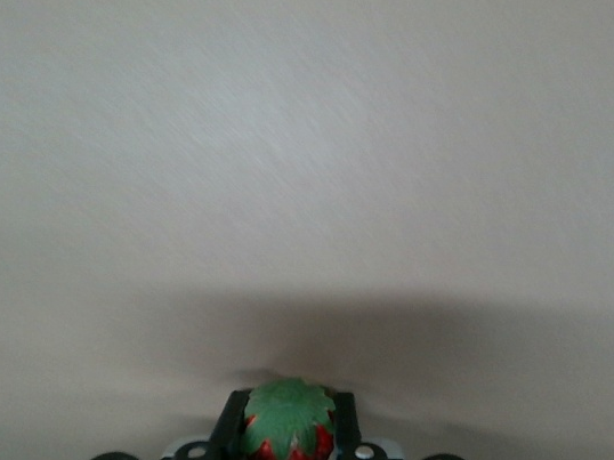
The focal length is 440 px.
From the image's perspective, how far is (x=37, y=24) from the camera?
159 mm

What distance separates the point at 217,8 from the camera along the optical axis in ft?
0.510

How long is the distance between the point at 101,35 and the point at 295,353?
0.425ft

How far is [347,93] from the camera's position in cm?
15.3

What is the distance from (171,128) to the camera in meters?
0.156

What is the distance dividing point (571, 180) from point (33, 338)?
19.8 cm

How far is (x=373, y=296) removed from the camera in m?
0.153

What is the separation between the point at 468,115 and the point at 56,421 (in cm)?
18.3

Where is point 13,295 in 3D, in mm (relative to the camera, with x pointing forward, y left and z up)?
(160, 106, -24)

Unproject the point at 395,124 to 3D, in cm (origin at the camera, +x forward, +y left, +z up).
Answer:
(15.2, -3.0, 3.6)

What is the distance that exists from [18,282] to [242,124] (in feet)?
0.322

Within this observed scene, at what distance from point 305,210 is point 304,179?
1.1cm

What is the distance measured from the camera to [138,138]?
157 millimetres

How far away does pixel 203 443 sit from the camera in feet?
0.392

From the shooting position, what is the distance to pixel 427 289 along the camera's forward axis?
152 mm

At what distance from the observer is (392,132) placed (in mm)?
153

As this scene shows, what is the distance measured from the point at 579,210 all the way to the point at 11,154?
7.85 inches

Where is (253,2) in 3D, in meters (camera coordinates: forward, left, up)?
(0.155, 0.018, 0.078)
